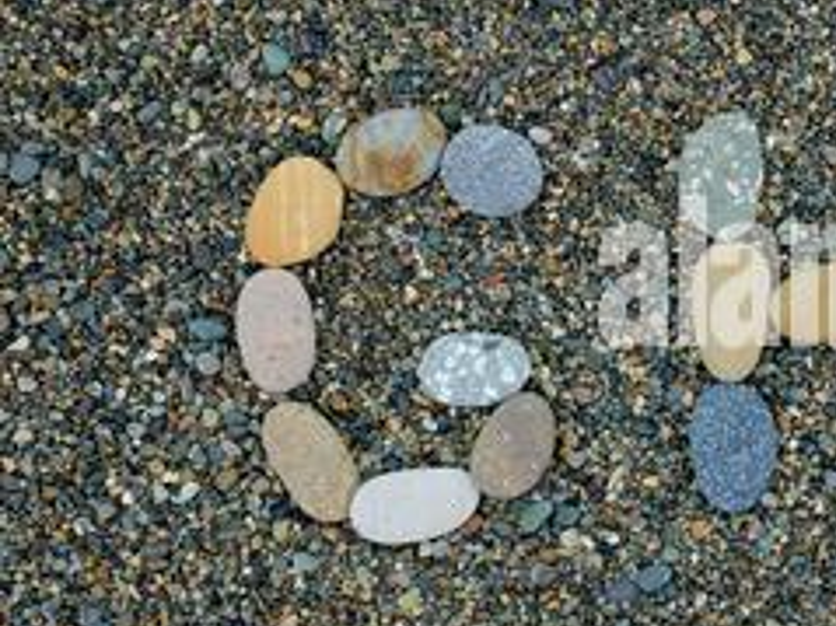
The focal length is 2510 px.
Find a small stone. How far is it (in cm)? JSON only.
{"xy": [732, 309], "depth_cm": 95.0}
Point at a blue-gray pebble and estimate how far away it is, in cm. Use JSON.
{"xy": [732, 445], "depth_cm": 94.4}
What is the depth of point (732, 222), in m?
0.952
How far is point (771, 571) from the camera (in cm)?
94.4
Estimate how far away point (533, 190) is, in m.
0.951
